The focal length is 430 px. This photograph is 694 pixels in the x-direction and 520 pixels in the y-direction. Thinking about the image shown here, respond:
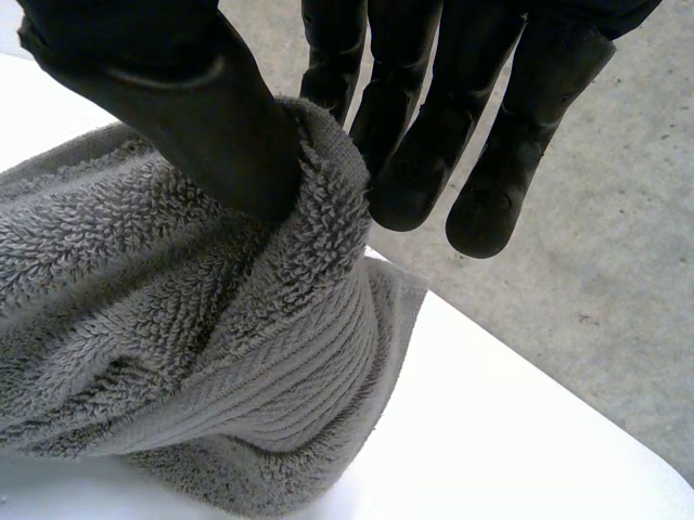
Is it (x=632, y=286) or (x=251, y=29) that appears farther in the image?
(x=251, y=29)

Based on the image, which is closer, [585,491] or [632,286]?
[585,491]

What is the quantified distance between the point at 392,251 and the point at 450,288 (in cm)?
12.0

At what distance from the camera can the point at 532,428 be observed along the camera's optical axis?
0.501 m

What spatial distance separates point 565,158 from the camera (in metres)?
0.621

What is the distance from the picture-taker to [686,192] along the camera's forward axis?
1.853ft

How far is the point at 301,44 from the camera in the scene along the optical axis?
30.60 inches

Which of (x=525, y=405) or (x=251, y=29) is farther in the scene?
(x=251, y=29)

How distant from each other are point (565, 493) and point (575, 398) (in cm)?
24.2

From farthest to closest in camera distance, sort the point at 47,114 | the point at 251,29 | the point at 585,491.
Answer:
1. the point at 251,29
2. the point at 47,114
3. the point at 585,491

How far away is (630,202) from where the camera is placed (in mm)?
594

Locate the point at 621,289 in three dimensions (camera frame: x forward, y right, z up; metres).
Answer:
(0.613, 0.404, -0.048)

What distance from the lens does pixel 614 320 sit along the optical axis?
623 mm

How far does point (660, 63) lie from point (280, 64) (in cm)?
60.0

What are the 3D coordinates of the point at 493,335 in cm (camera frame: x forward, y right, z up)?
(70.3, 24.8, -13.0)

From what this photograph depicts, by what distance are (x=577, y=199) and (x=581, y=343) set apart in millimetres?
219

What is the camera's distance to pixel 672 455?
61.4 cm

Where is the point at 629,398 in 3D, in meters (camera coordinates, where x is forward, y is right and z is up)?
(0.629, 0.426, -0.211)

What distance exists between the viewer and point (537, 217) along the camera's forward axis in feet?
2.127

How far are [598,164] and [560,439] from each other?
1.242ft

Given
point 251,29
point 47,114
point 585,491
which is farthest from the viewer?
point 251,29

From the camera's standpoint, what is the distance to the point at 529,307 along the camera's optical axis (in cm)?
67.2

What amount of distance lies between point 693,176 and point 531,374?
0.344 metres
